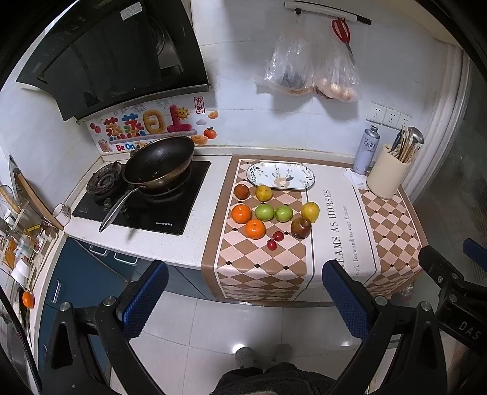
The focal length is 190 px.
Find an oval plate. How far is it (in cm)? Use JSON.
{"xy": [274, 174], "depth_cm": 77.2}
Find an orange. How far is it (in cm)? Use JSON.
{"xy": [240, 213], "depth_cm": 60.2}
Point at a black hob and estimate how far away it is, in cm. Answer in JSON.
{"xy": [168, 215], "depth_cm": 65.1}
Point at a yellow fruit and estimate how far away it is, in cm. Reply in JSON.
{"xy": [310, 210], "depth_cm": 59.0}
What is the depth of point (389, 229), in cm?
57.3
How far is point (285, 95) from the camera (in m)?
0.64
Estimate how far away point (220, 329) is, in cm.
103.3
